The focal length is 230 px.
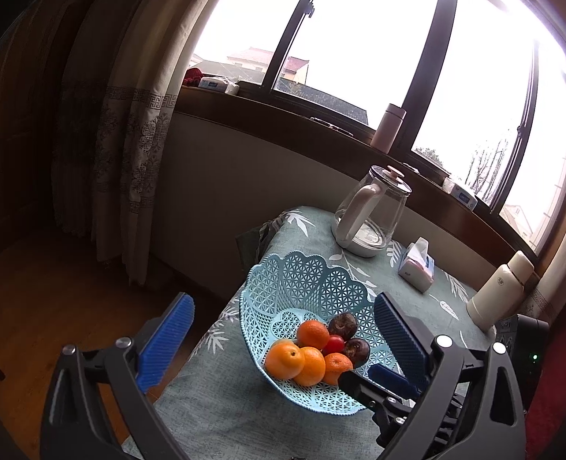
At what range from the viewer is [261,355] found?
20.9 cm

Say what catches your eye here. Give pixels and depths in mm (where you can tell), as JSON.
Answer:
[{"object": "cream flask", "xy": [498, 288]}, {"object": "light blue lattice basket", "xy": [309, 281], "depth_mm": 316}]

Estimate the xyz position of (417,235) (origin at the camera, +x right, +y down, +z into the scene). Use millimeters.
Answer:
(462, 19, 676)

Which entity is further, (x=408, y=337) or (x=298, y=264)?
(x=298, y=264)

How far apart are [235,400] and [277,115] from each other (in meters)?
0.712

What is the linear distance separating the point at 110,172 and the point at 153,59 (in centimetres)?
48.5

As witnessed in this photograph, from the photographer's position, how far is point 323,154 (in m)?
0.663

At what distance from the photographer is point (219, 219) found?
851 millimetres

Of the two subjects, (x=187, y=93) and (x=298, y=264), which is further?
(x=187, y=93)

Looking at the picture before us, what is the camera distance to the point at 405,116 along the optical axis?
25.86 inches

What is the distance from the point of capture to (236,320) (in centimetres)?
25.5

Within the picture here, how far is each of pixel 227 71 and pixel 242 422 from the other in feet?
3.339

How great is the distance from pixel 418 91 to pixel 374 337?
82.4 cm

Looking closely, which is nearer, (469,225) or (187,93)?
(469,225)

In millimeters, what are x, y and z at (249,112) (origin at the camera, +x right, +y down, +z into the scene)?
(-108, -385, 663)

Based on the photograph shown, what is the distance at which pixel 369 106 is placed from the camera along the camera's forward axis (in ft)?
2.293

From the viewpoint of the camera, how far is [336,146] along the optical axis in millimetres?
643

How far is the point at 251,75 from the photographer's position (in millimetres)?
718
